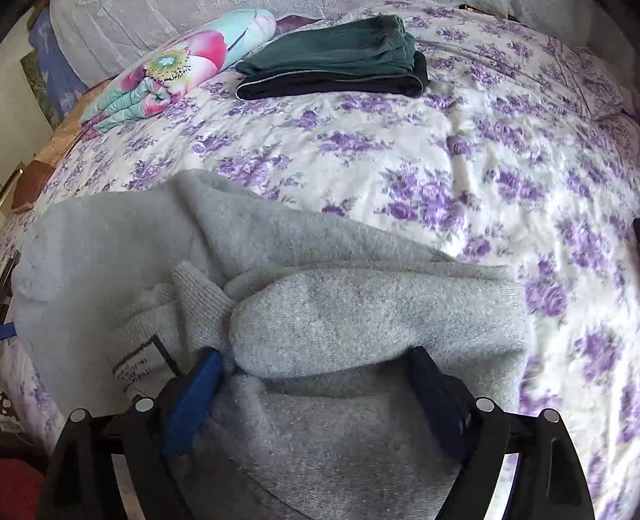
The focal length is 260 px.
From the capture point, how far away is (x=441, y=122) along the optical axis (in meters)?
0.23

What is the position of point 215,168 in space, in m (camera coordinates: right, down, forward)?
(-0.101, -0.092, 0.234)

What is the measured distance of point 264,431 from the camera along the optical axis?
3.40 inches

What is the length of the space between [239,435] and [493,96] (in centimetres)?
45.8

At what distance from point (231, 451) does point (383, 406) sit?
0.07m

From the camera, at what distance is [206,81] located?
39.0 centimetres

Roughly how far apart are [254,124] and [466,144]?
229 mm

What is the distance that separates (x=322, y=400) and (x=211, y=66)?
56.2cm

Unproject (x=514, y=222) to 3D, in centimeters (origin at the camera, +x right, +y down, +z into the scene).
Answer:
(14.7, -3.2, 15.9)

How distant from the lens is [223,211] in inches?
6.02

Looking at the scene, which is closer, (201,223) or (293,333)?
(293,333)

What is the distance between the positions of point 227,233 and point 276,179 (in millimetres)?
81

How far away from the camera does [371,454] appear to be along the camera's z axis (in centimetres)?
7.8

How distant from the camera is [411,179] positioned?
0.615 ft

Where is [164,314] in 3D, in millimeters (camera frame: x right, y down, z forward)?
(-78, 26, 113)

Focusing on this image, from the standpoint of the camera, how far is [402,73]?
26.1 centimetres

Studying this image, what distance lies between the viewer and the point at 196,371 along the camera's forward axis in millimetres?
86

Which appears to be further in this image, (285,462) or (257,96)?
(257,96)

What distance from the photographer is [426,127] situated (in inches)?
8.94

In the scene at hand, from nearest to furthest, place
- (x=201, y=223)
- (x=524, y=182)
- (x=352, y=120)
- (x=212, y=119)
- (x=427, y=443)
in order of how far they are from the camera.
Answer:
(x=427, y=443)
(x=201, y=223)
(x=524, y=182)
(x=352, y=120)
(x=212, y=119)

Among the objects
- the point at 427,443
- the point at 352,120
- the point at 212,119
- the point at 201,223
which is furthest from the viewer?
the point at 212,119

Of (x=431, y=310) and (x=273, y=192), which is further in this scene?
(x=273, y=192)

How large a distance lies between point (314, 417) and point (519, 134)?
343 millimetres
